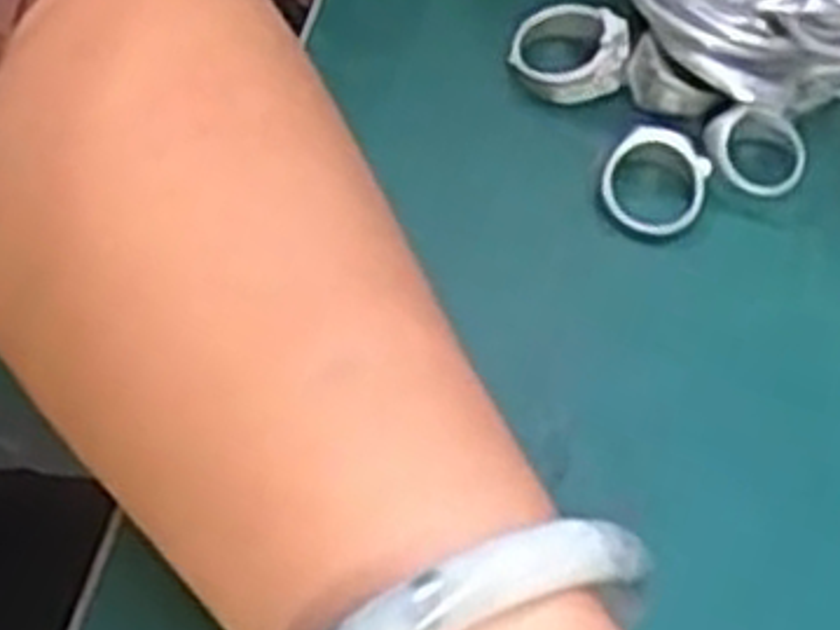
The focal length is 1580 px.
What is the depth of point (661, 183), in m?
0.358
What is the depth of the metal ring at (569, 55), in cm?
38.3
